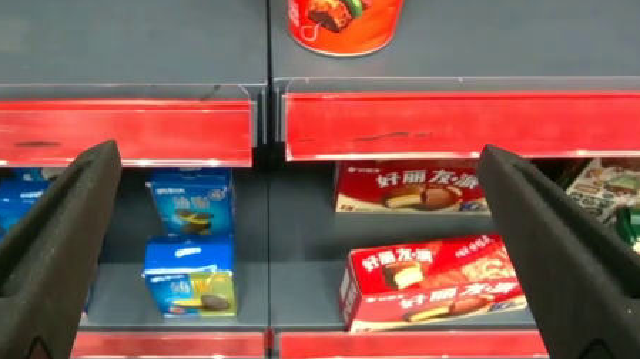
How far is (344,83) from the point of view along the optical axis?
0.30 meters

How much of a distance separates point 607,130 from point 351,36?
17.6 centimetres

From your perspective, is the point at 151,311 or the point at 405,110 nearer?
the point at 405,110

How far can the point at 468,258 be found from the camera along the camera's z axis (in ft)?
1.81

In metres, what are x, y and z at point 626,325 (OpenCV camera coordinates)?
(0.048, 0.023, 0.079)

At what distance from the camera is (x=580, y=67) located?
12.18 inches

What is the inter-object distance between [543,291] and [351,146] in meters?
0.21

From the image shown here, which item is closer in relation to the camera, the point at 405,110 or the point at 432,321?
the point at 405,110

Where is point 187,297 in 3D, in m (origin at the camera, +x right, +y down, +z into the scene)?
(-0.155, 0.137, 0.529)

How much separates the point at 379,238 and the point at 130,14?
1.496 feet

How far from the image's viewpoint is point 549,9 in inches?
13.57

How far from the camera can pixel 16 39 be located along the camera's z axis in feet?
0.93

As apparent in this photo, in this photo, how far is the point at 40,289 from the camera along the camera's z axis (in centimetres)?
7.6

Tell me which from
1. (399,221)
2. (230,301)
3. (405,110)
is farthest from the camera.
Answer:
(399,221)

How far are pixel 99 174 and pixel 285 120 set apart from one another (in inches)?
7.80

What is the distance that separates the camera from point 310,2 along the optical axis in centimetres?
28.3

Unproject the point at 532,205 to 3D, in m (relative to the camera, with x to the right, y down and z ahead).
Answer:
(0.045, 0.006, 0.106)

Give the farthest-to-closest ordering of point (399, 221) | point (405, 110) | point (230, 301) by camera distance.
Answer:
1. point (399, 221)
2. point (230, 301)
3. point (405, 110)

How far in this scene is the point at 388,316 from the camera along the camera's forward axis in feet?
1.84

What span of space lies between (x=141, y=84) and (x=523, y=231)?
23.6 centimetres

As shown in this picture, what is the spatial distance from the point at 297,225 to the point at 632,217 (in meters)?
0.39

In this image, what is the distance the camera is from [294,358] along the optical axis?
0.59 meters
